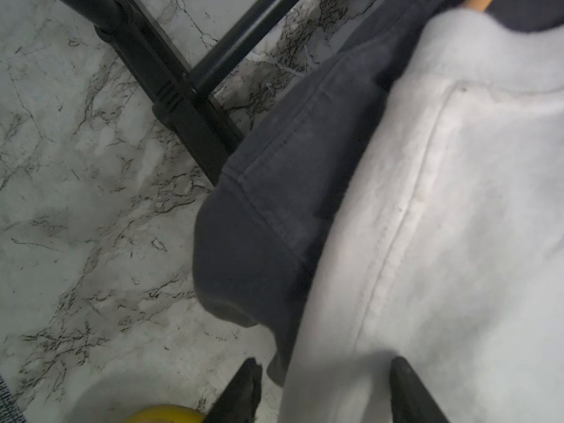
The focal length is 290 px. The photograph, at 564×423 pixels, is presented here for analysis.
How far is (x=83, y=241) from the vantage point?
27.6cm

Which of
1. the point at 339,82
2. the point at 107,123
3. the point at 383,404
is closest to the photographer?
the point at 383,404

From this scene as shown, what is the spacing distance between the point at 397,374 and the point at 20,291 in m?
0.35

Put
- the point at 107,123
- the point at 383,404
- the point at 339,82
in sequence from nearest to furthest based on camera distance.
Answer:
the point at 383,404
the point at 339,82
the point at 107,123

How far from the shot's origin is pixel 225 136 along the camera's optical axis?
21.0cm

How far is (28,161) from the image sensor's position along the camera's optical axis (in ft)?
0.95

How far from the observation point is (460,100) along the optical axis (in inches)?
3.02

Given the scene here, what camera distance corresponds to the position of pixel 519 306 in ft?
0.26

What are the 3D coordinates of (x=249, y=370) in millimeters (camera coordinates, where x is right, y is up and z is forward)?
(-9, -43, 85)

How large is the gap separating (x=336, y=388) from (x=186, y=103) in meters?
0.20

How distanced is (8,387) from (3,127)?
0.22 m

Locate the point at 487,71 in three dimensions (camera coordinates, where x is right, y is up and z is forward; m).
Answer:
(0.061, 0.039, 0.078)

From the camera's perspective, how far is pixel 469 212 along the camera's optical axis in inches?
3.16

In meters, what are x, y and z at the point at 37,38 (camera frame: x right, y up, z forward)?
(-0.218, 0.147, 0.289)

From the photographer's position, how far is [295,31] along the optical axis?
0.23 metres

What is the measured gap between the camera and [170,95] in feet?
0.71

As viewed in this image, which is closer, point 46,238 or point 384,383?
point 384,383

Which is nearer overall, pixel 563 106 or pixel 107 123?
pixel 563 106

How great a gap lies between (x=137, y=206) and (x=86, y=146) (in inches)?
2.78

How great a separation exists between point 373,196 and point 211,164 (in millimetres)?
149

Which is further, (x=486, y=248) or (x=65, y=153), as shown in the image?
(x=65, y=153)

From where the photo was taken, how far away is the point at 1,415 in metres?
0.30

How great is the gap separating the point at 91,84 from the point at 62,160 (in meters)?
0.07
